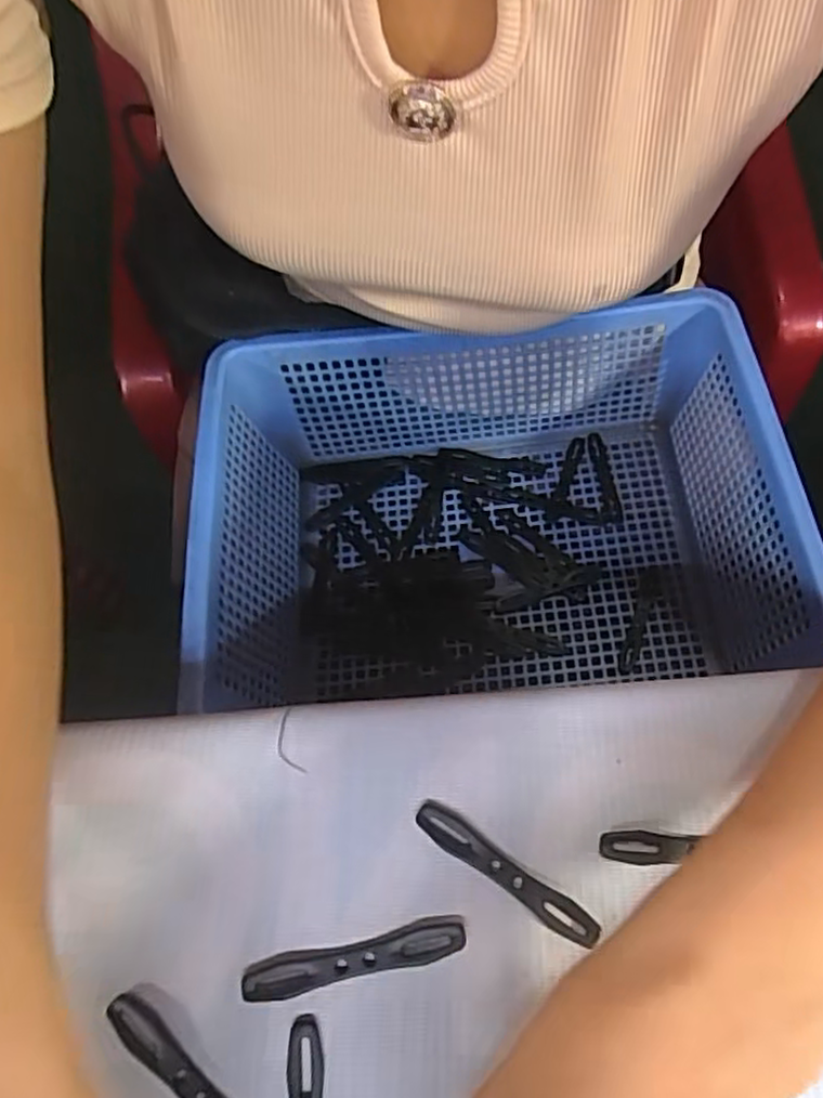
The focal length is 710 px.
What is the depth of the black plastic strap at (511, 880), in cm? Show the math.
Endpoints: (419, 807), (597, 943)
True span ≈ 7.4 cm
Apparent span = √((597 - 419)² + (943 - 807)²) = 224 px
Depth = focal length × true span / apparent span = 710 × 7.4 / 224 = 23.5 cm
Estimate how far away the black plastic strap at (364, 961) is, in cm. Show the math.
Endpoints: (240, 987), (465, 932)
True span ≈ 7.3 cm
Apparent span = √((465 - 240)² + (987 - 932)²) = 232 px
Depth = focal length × true span / apparent span = 710 × 7.3 / 232 = 22.3 cm
